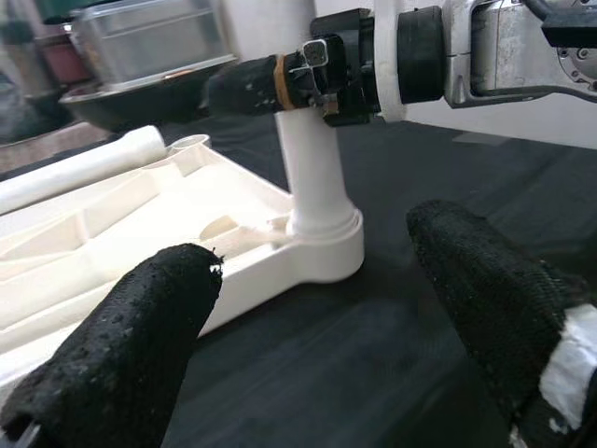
Q1. What depth would a depth sensor at the camera report for the point at (147, 408)? Give it in centimetres. Answer in JSON.
A1. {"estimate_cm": 6.7}

Q2. Give me the depth of the point at (328, 119). Give it in centimetres. Answer in JSON.
A2. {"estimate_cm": 21.3}

Q3. how far away is the leg at (312, 178) from the camera in this shot
Give it in centimetres. Answer in JSON.
A3. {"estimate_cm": 24.0}

Q4. Estimate the camera's range to the point at (159, 266). Give it in centimetres. Answer in JSON.
A4. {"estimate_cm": 7.7}

Q5. Tell me the distance between the point at (159, 266) and the leg at (312, 178). Give it in centimetres. Answer in JSON.
A5. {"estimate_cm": 17.2}

Q6. If you stretched a string from the point at (549, 159) straight to the point at (306, 89), how long would it be? Give it in centimetres. Answer in JSON.
A6. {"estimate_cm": 31.1}

